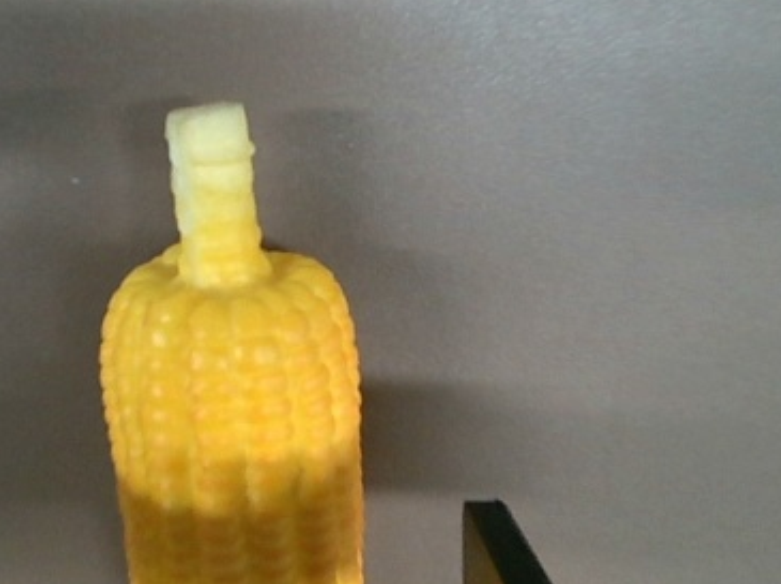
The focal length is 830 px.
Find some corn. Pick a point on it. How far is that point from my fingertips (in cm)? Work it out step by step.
Where the fingertips would meet: at (222, 514), depth ~ 16.4 cm
Corn: at (232, 390), depth ~ 14.1 cm
Ahead = object depth - fingertip depth = 14.1 - 16.4 = -2.3 cm
Right of the fingertips ~ 0.3 cm
Down from the fingertips ~ -3.0 cm
Straight-line distance = sqrt(ahead**2 + right**2 + down**2) = sqrt((-2.3)**2 + 0.3**2 + (-3.0)**2) = 3.8 cm
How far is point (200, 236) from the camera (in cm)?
14.8
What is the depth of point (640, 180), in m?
0.167
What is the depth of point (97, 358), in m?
0.181
